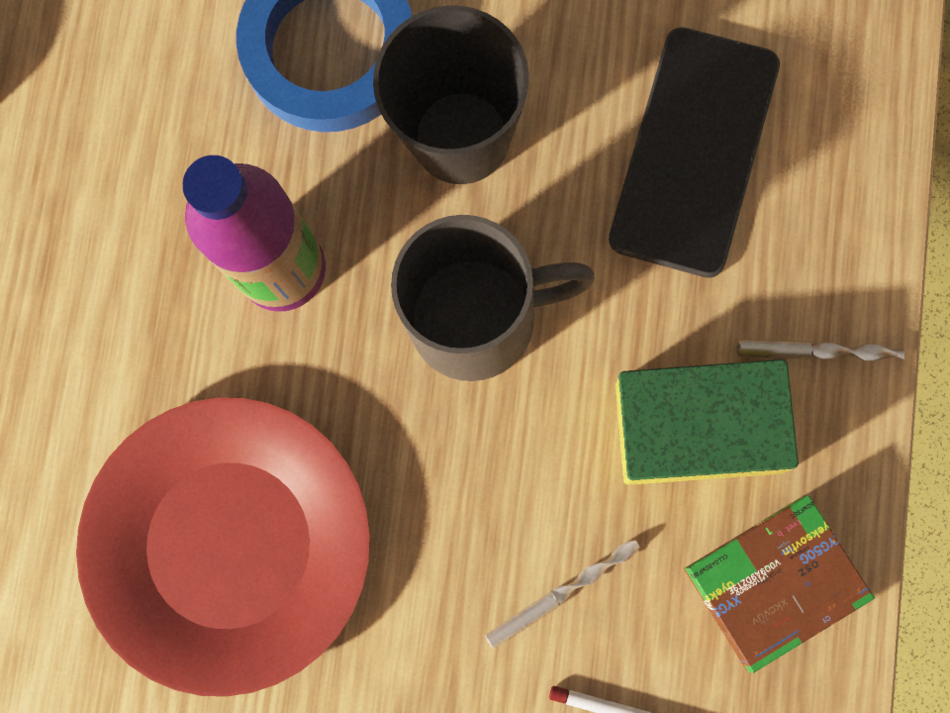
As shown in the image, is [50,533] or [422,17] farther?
[50,533]

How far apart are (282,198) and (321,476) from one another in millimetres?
182

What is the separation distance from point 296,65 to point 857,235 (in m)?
0.37

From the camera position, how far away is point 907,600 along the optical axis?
1382mm

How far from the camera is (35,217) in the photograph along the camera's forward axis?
2.821ft

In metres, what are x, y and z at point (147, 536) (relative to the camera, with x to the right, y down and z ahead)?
(-0.200, 0.110, 0.818)

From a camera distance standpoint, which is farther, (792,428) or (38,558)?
(38,558)

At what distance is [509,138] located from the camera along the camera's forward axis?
78.5cm

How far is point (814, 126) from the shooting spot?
2.770ft

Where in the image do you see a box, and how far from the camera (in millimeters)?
(779, 583), 771 millimeters

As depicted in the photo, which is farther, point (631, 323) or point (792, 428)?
point (631, 323)

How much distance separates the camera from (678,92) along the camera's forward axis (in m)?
0.84

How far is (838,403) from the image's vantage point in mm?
814

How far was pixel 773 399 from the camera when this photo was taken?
0.78 metres

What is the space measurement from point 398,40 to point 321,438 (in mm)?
239

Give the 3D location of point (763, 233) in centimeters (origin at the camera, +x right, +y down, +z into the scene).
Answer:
(18.0, -7.7, 83.4)

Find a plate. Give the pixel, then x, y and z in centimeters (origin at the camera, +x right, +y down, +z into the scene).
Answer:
[223, 547], at (-15.3, 11.6, 81.4)

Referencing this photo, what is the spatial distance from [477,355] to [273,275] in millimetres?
125

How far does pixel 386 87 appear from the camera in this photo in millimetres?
775
